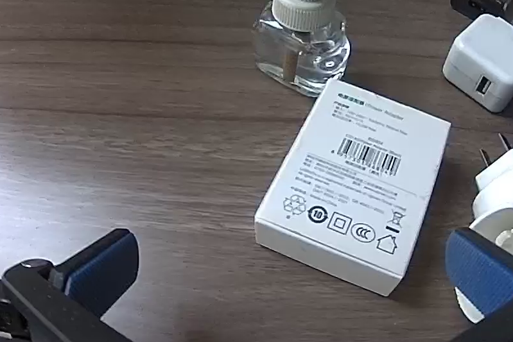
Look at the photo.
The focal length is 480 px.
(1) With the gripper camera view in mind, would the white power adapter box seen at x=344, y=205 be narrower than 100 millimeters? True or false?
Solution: True.
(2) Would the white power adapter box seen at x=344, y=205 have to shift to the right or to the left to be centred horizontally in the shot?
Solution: Left.
